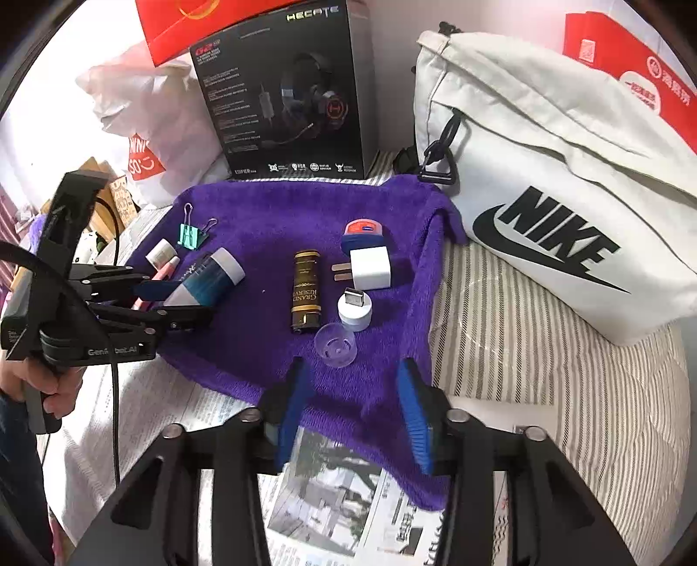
Operator: How wide does the hand have to open to take the small white USB plug?
Robot: For the small white USB plug, the width is 2.3 centimeters.
Operator: Estimate how far from the lens the headset box is.
Robot: In camera coordinates, the headset box has a depth of 23.0 centimeters.
Operator: Of the pink-blue tin and the white Nike bag, which lies nearer to the camera?
Robot: Between the pink-blue tin and the white Nike bag, the lens is nearest to the white Nike bag.
Operator: Tell me how far it is between the white charger at column 370, row 267 and the pink-blue tin at column 364, row 234.
Robot: The white charger and the pink-blue tin are 4.1 centimeters apart.
